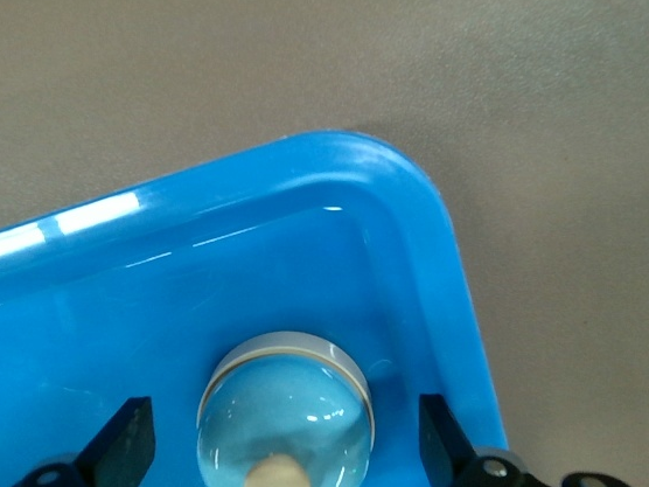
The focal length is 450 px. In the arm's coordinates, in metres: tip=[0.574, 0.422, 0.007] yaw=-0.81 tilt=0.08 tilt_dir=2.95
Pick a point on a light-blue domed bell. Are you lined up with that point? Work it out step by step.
Light-blue domed bell: pixel (285, 408)
Going straight down, the gripper lands at: (285, 403)
Offset right in the image ~ 0.003 m
Offset up in the image ~ 0.012 m
Image right, in the arm's axes = (cos(yaw), sin(yaw)) = (cos(-0.81), sin(-0.81)) = (0.689, -0.724)
Image up, in the arm's axes = (-sin(yaw), cos(yaw)) = (0.724, 0.689)
Move = offset right * image right + offset up * image up = 0.003 * (0.689, -0.724) + 0.012 * (0.724, 0.689) = (0.011, 0.006) m
New position = tip + move = (0.574, 0.422) + (0.011, 0.006) = (0.585, 0.428) m
Distance to move = sqrt(0.011**2 + 0.006**2) = 0.013 m
Lined up (within 0.02 m)? 0.013 < 0.02, so yes
